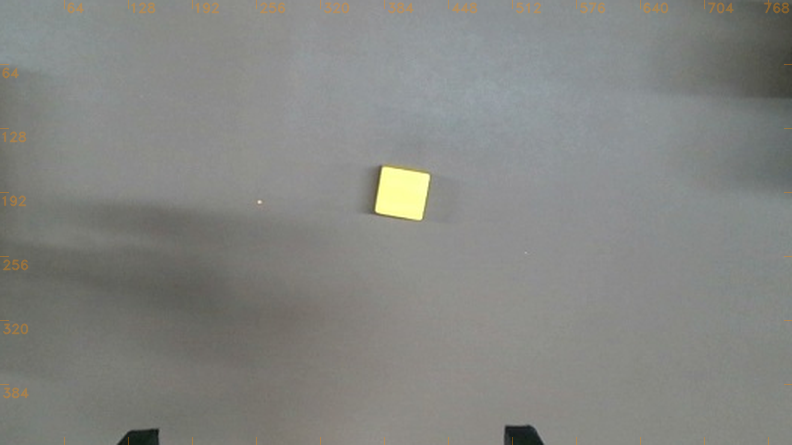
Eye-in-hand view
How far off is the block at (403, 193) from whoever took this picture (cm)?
60.2 cm
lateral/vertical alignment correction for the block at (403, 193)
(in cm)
4.8 cm right, 4.1 cm up
